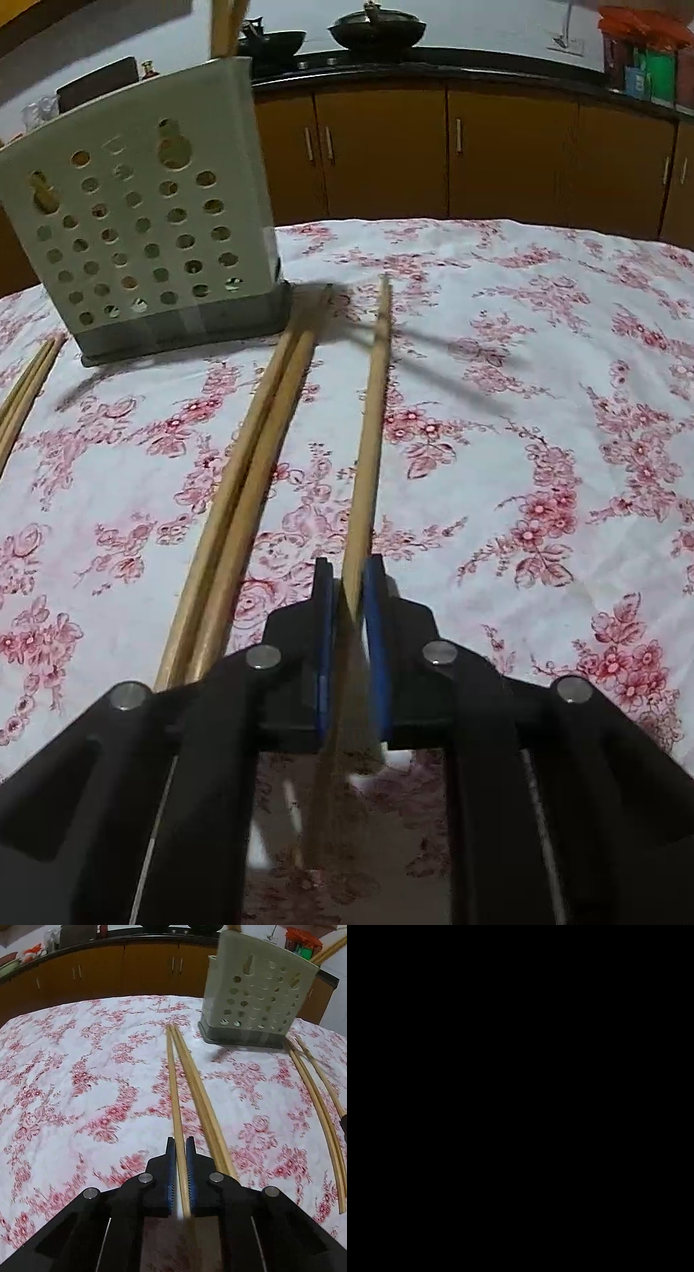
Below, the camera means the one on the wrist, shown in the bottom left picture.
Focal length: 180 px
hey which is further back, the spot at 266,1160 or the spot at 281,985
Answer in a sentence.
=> The spot at 281,985 is farther.
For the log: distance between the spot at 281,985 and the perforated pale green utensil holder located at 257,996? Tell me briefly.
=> Roughly 3.8 cm.
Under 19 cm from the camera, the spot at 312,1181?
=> yes
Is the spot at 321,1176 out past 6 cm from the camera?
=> yes
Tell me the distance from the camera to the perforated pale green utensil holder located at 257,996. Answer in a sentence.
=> That's 16.9 cm.
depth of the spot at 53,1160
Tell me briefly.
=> Estimated at 11.5 cm.
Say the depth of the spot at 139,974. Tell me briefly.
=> 108.1 cm, roughly.
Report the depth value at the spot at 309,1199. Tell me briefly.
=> 10.2 cm or so.
